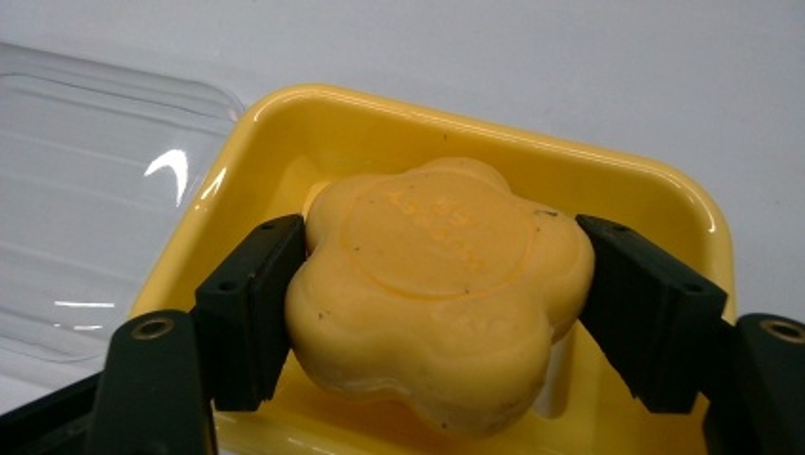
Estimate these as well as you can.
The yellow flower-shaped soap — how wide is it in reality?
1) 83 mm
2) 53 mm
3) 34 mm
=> 2
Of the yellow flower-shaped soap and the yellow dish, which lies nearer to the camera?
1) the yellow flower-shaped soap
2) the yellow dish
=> 1
